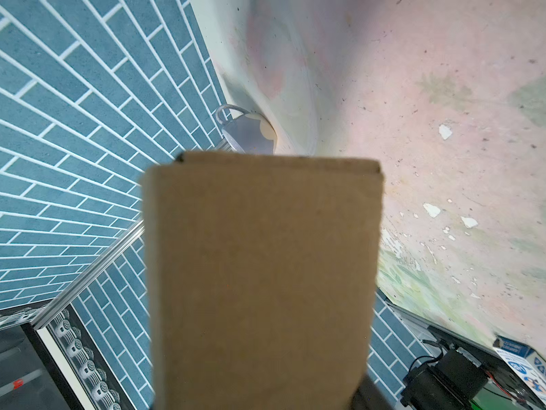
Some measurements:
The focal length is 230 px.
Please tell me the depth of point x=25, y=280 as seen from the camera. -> about 600 millimeters
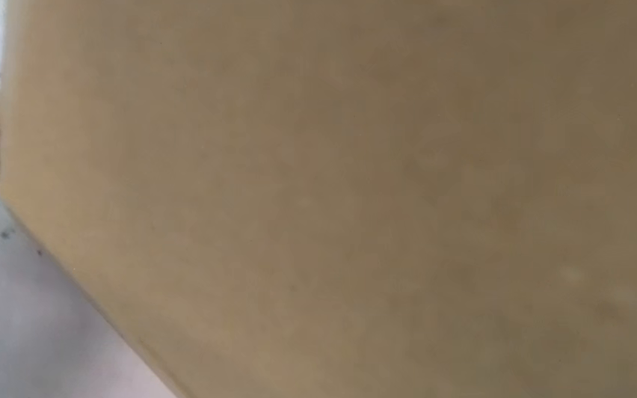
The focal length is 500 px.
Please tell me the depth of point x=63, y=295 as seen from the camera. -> about 127 millimeters
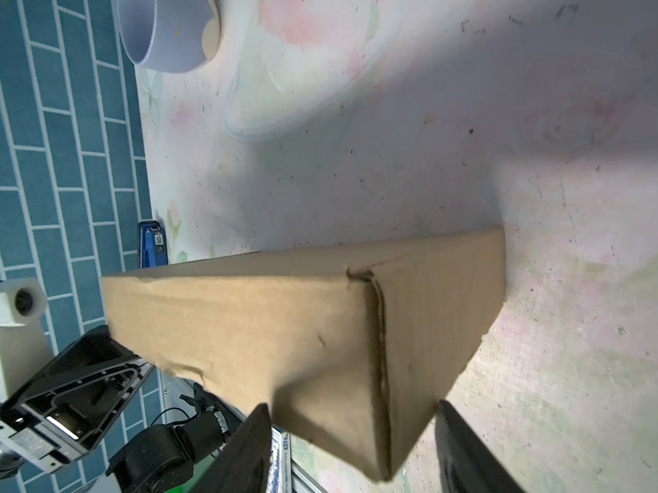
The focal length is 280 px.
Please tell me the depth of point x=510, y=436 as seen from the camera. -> about 197 millimeters
